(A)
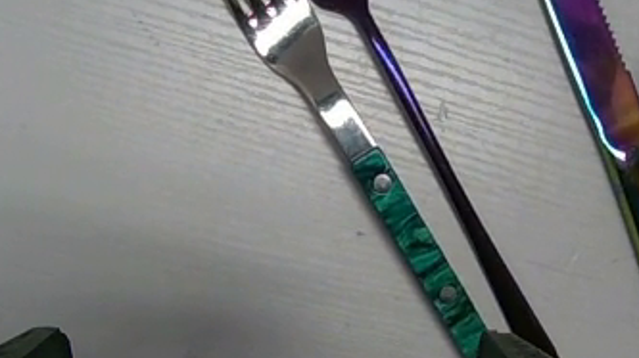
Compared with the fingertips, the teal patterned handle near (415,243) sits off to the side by 4.6 cm right.
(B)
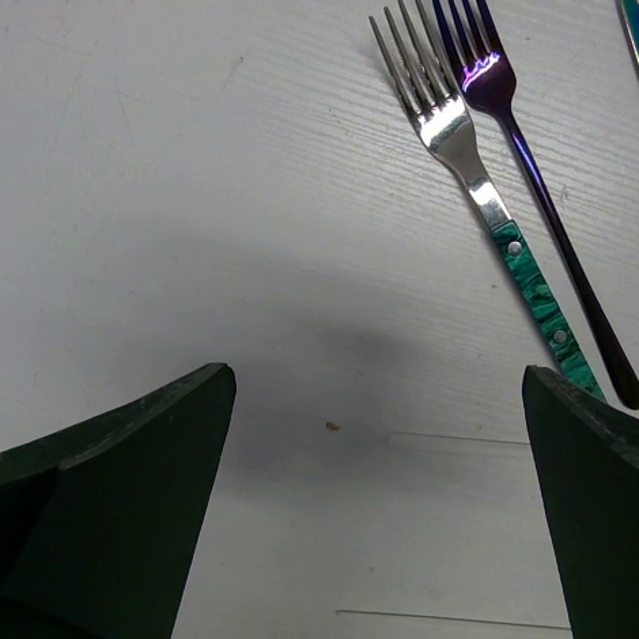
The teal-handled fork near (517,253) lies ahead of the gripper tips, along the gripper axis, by 9.0 cm.
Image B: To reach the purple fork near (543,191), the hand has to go right.
